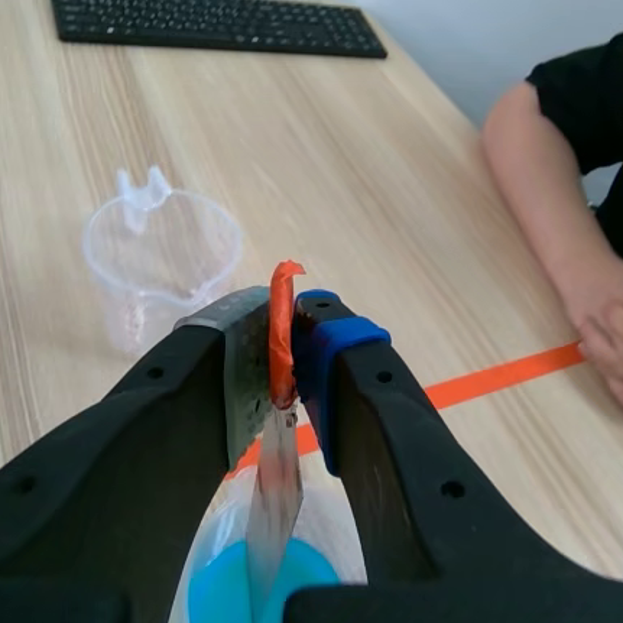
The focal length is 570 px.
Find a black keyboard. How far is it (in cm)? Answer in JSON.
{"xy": [122, 15], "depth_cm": 65.4}
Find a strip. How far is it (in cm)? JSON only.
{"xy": [471, 386], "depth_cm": 44.5}
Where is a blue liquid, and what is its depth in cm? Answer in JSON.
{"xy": [218, 590], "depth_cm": 28.4}
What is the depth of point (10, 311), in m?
0.383
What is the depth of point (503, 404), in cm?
44.2
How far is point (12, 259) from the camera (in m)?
0.411
